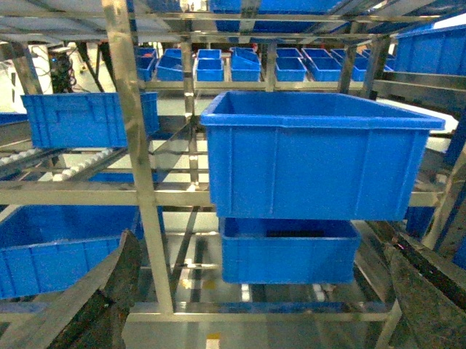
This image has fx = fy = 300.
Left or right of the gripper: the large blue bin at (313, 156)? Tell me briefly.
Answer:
Right!
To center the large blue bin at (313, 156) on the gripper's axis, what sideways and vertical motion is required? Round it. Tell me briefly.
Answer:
Move the gripper 0.10m to the right and 0.12m down.
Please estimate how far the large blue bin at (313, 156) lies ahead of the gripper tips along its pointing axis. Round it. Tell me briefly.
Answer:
0.32m more.
